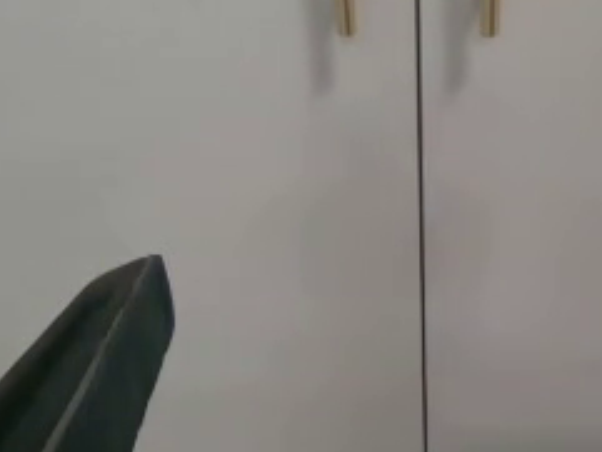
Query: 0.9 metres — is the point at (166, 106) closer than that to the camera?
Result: yes
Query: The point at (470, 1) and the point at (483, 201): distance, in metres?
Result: As the crow flies, the point at (470, 1) to the point at (483, 201) is 0.137 metres.
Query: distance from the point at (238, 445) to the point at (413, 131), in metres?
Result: The real-world distance between the point at (238, 445) and the point at (413, 131) is approximately 0.346 metres.
